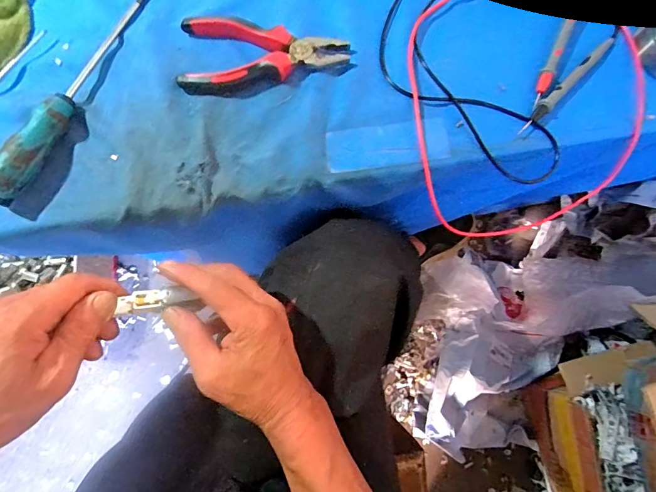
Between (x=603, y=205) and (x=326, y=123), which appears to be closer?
(x=326, y=123)

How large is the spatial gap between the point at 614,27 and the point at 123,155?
496 mm

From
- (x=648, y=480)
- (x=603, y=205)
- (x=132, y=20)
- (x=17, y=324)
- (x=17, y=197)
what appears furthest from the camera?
(x=603, y=205)

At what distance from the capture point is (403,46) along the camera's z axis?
1.253ft

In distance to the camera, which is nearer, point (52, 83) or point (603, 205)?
point (52, 83)

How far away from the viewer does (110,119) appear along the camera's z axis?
1.184ft

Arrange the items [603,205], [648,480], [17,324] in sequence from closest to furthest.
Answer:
[17,324] < [648,480] < [603,205]

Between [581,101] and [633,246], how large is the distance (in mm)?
548

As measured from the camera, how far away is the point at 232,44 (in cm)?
37.6

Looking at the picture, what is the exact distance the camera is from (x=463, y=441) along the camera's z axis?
33.59 inches

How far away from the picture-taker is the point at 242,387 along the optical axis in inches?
11.43

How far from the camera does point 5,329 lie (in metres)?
0.232

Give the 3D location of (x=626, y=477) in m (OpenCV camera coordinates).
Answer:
(0.499, 0.387, 0.653)

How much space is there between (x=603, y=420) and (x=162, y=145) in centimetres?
83.7

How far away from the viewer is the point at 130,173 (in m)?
0.350

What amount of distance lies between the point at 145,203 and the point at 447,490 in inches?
35.21

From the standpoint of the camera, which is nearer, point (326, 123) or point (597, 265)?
point (326, 123)

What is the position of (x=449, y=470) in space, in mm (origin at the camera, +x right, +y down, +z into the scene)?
(274, 504, 878)

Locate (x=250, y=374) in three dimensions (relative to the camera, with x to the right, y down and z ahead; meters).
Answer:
(-0.057, 0.095, 0.290)

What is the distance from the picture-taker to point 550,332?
80.9cm

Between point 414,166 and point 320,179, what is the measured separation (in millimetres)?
87

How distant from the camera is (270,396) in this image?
0.295 m

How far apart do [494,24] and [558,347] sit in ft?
2.395
